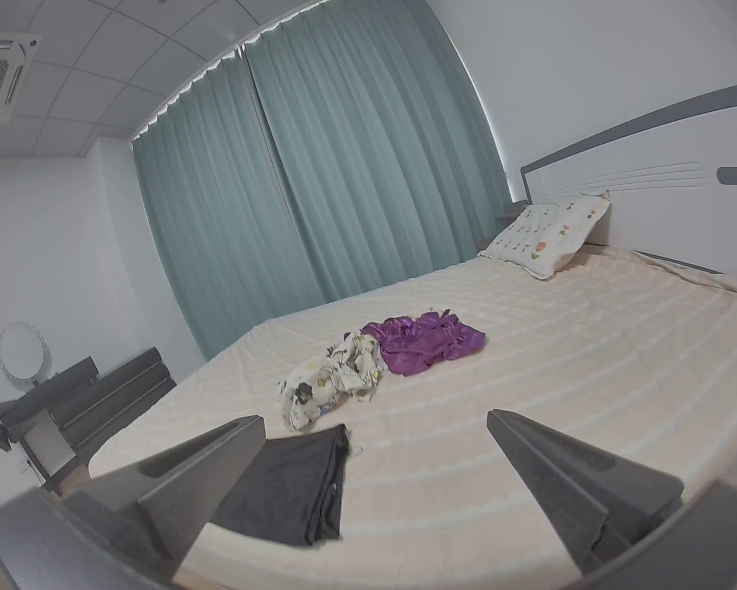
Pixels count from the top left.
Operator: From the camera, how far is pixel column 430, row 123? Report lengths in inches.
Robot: 60.1 inches
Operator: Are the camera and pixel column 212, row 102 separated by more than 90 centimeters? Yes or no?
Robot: yes
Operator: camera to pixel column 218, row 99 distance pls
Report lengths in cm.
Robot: 163.9 centimeters
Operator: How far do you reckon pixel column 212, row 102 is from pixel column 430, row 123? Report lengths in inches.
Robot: 77.3 inches
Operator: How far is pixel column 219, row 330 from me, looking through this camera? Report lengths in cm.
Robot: 228.8 centimeters
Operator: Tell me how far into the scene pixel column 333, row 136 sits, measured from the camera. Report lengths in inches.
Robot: 64.8 inches
